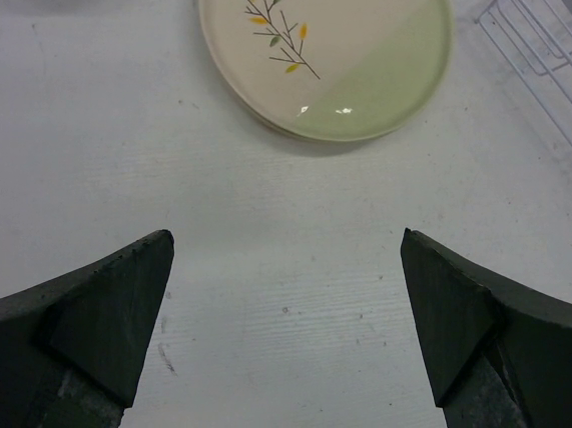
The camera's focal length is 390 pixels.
Query: After exchanging the two side halves of this picture, would the right half contain the part of the dish rack at x=551, y=22? Format: JSON
Result: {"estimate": "no"}
Query: To slip past the dish rack at x=551, y=22 without contact, should the gripper travel along the left or right part of the frame? Format: JSON
Result: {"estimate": "left"}
